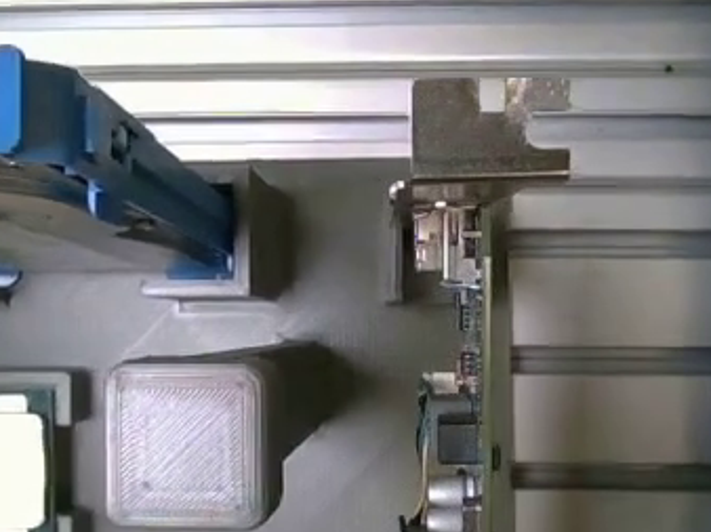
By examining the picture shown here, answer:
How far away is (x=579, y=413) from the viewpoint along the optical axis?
26.4 cm

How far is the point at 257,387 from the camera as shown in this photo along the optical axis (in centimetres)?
12.9

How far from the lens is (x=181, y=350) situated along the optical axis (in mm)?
271

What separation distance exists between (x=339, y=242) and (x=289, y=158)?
0.033 metres

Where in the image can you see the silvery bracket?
(486,148)

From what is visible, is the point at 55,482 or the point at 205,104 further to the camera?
the point at 205,104

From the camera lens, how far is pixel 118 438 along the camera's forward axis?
130 mm

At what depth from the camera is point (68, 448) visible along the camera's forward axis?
26.4cm

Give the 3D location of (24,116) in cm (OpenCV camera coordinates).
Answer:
(-4.5, -2.0, 11.5)

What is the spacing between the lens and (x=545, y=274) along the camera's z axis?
0.268 m

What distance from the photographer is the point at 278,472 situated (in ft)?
0.462

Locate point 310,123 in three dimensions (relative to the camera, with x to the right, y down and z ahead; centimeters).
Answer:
(-1.5, -4.7, 27.8)

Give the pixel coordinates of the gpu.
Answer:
[455, 442]

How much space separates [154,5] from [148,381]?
0.191 metres

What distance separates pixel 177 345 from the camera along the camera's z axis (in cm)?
27.1

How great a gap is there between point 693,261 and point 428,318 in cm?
8.7

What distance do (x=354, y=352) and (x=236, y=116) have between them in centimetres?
8.7
